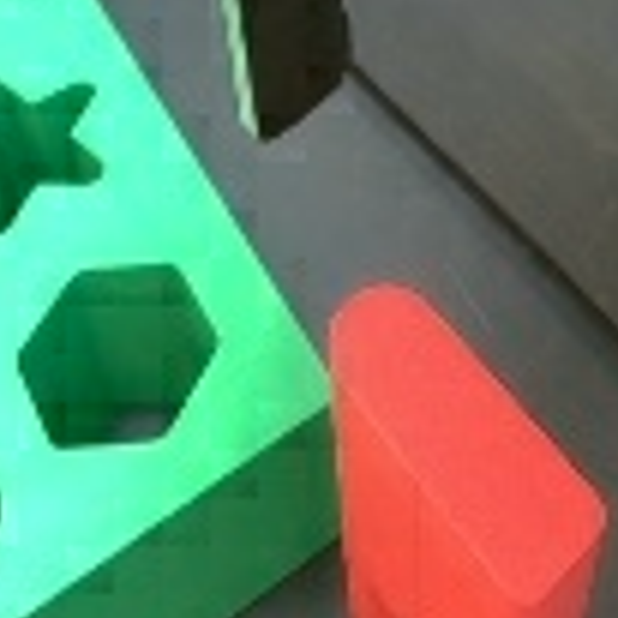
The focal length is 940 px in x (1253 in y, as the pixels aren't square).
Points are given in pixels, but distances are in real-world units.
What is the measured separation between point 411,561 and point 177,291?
0.118 m

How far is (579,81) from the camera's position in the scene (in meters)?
0.320

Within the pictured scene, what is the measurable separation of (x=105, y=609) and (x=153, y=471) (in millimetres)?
28

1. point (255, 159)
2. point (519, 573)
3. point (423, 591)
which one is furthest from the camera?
point (255, 159)

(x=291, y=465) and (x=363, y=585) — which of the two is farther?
(x=291, y=465)

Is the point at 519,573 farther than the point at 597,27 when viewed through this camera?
No

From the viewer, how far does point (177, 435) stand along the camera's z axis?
245 millimetres

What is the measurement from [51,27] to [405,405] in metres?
0.208

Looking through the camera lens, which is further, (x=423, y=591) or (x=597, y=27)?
(x=597, y=27)

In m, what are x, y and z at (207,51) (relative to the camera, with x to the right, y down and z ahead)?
(-0.041, -0.080, 0.411)

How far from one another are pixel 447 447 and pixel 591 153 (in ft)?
0.553

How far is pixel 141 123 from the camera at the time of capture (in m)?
0.310

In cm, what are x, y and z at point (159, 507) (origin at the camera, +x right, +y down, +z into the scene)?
(-3.6, 3.7, 23.4)

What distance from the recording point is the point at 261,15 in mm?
157

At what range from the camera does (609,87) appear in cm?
31.3

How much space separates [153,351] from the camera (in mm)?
297

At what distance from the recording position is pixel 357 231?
0.350m

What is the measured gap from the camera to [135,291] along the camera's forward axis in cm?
28.3

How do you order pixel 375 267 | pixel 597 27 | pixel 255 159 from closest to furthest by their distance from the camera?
pixel 597 27, pixel 375 267, pixel 255 159

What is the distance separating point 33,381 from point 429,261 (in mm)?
141

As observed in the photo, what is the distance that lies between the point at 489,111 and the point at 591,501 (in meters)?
0.196

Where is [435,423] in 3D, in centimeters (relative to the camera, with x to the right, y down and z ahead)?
(2.4, 1.6, 17.7)

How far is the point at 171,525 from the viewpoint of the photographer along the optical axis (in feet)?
0.770
